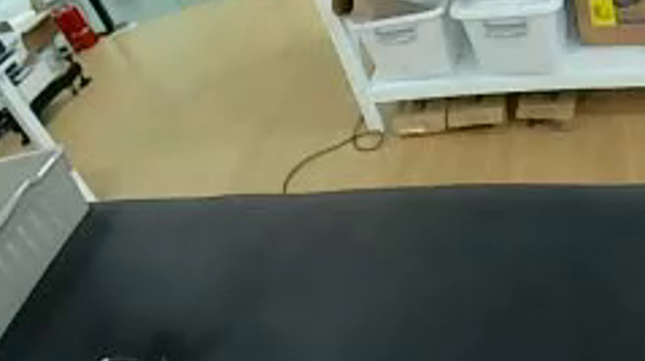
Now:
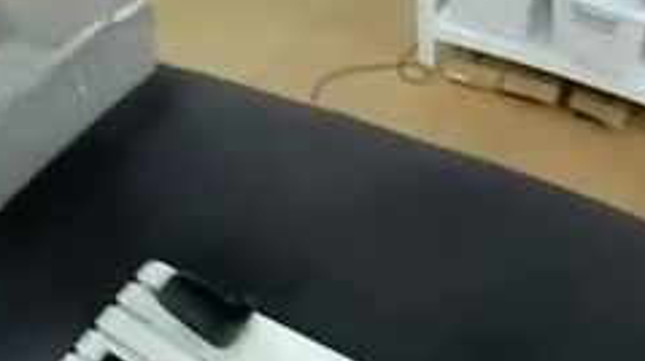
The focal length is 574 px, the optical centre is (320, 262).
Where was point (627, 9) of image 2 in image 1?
[533, 5]
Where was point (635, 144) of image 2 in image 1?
[592, 128]
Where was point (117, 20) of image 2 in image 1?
[40, 175]
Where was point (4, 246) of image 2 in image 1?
out of view
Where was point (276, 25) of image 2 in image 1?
[232, 139]
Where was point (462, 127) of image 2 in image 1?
[426, 175]
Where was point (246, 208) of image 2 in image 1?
[170, 295]
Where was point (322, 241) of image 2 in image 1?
[230, 301]
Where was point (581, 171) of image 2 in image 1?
[547, 173]
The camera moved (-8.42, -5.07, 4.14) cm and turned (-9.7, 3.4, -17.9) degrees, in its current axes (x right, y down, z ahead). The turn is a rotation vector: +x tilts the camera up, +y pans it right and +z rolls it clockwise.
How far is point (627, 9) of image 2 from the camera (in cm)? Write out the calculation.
In image 1: (533, 5)
Lens distortion: too large to triangulate
Estimated depth ≈ 117.7 cm
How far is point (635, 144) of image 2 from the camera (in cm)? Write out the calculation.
In image 1: (592, 128)
Lens distortion: too large to triangulate
Estimated depth ≈ 143.4 cm
